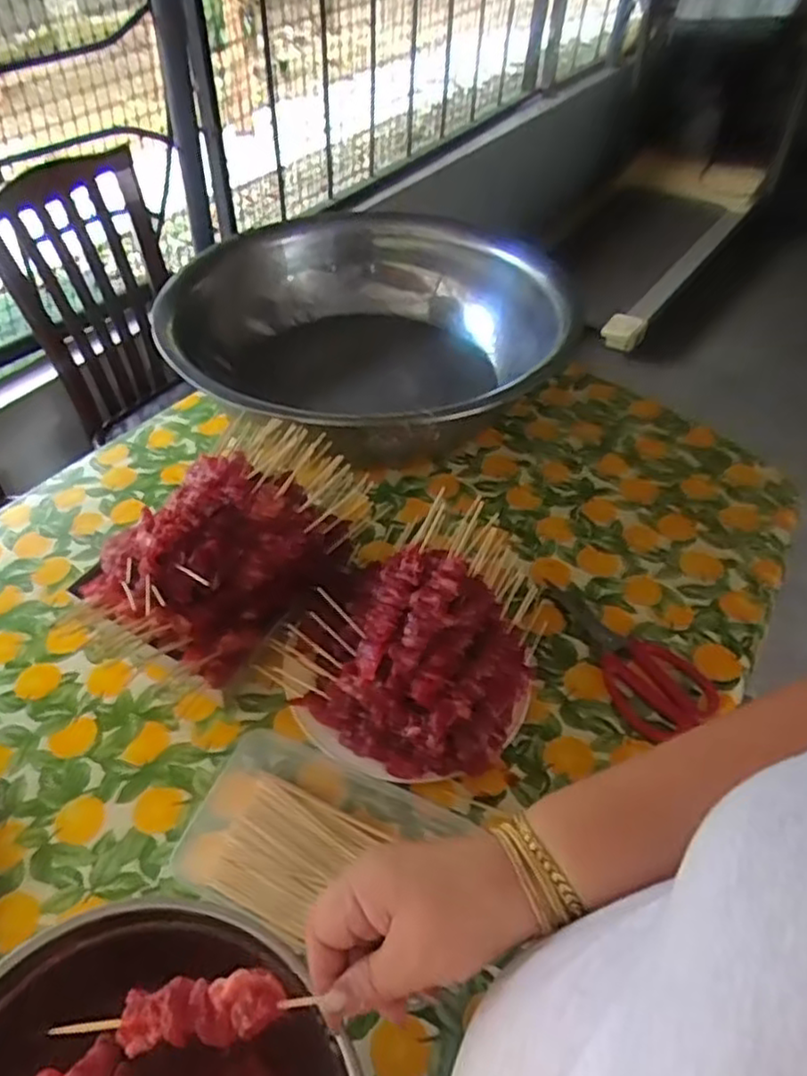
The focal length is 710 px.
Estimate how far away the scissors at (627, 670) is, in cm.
76.8
